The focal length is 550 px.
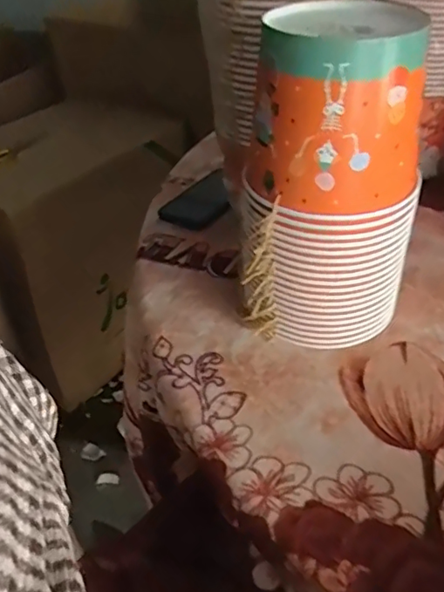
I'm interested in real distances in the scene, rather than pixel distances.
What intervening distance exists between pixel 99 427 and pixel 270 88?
1.235 m

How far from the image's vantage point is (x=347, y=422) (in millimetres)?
477

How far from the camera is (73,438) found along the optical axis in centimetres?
150.6

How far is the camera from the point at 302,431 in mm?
471

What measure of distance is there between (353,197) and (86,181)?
44.80 inches

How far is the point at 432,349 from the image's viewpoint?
21.34 inches

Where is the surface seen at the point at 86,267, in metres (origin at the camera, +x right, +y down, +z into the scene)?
(-0.380, -0.081, 1.559)

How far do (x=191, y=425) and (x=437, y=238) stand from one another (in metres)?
0.416

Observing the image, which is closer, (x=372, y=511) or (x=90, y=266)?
(x=372, y=511)

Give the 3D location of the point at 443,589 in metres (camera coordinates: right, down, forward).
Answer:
(0.151, 0.201, 0.367)

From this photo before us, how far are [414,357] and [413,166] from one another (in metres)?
0.185

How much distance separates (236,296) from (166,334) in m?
0.101

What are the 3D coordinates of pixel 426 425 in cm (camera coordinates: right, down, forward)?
(17.8, 11.3, 47.1)

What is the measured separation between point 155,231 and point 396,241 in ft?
1.100

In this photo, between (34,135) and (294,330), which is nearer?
(294,330)

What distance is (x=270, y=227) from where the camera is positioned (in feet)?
1.603

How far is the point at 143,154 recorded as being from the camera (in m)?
1.494

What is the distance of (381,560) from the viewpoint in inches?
15.00

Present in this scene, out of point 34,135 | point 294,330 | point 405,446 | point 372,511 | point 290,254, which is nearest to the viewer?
point 372,511

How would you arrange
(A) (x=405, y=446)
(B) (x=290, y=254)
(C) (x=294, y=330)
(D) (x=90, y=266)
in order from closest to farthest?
(A) (x=405, y=446) → (B) (x=290, y=254) → (C) (x=294, y=330) → (D) (x=90, y=266)

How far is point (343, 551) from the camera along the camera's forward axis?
0.387 m

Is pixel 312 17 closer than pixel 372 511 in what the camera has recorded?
No

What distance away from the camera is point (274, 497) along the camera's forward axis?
1.393 feet
